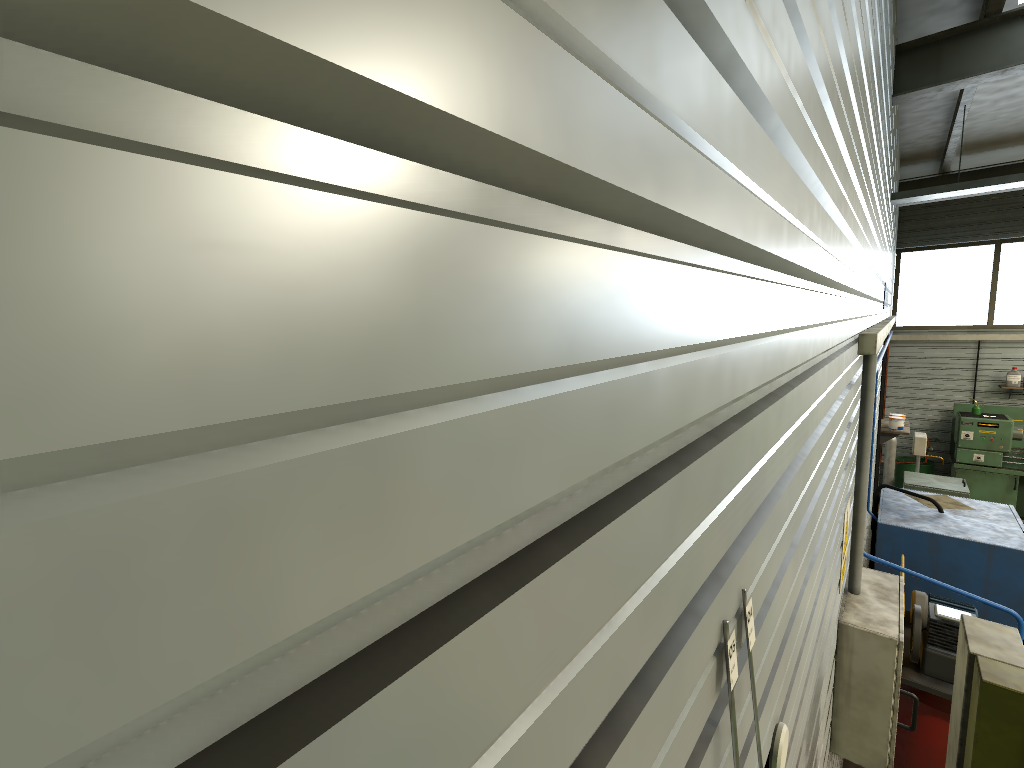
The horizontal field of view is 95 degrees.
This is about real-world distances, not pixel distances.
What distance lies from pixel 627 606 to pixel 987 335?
7766 mm

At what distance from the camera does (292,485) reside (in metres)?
0.109

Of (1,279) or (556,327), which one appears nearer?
(1,279)

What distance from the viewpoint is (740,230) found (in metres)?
0.387

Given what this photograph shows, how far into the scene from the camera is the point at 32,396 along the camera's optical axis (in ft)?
0.247

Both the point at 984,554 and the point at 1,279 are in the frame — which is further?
the point at 984,554

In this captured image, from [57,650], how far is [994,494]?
7.625m

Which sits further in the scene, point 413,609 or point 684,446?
point 684,446

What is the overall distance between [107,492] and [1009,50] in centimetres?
355.5

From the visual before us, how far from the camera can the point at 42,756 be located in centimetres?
7.9

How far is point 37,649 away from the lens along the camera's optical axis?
0.254 feet

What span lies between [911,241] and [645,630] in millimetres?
7820

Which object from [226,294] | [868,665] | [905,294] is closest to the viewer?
[226,294]

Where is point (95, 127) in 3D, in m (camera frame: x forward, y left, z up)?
(0.088, 0.078, 0.048)

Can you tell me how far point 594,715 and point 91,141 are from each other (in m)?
0.282

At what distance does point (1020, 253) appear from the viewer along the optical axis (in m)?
5.418

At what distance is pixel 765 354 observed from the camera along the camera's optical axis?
0.488 meters

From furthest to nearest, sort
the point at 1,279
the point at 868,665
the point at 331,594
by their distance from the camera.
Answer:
1. the point at 868,665
2. the point at 331,594
3. the point at 1,279

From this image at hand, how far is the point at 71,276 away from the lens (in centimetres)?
7.8

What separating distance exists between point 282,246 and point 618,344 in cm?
16.4

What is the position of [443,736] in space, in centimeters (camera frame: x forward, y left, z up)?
(15.3, 2.2, -11.4)

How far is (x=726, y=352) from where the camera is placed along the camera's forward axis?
14.85 inches

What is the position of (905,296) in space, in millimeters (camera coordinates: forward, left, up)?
(6102, -5108, 1136)
